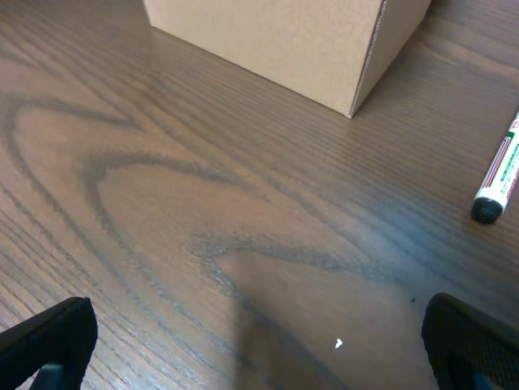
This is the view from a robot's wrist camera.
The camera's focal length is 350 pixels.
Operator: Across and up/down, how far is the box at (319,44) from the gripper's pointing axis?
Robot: right: 37 millimetres, up: 65 millimetres
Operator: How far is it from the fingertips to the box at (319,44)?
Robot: approx. 173 millimetres
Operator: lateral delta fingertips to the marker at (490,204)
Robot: right: 129 millimetres
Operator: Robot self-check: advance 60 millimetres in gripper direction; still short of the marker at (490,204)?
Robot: yes
